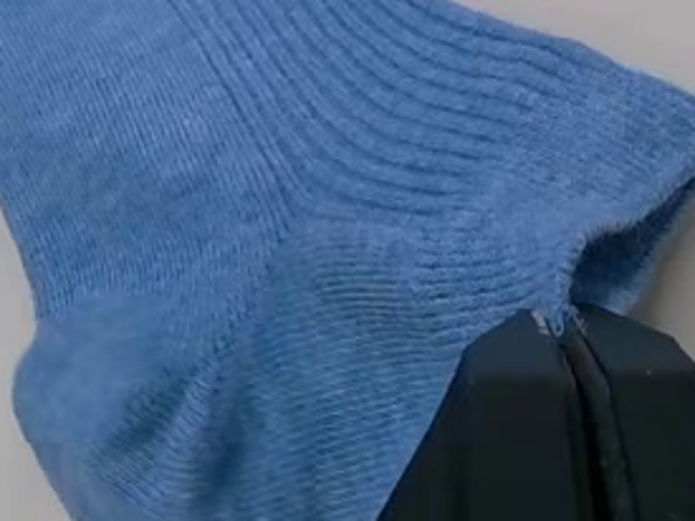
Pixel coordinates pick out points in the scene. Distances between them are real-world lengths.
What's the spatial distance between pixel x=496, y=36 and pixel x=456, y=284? Roughly 4.3 centimeters.
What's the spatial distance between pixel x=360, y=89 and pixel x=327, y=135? Roughly 0.9 centimeters.
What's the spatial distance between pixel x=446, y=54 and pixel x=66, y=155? Roughly 6.3 centimeters.
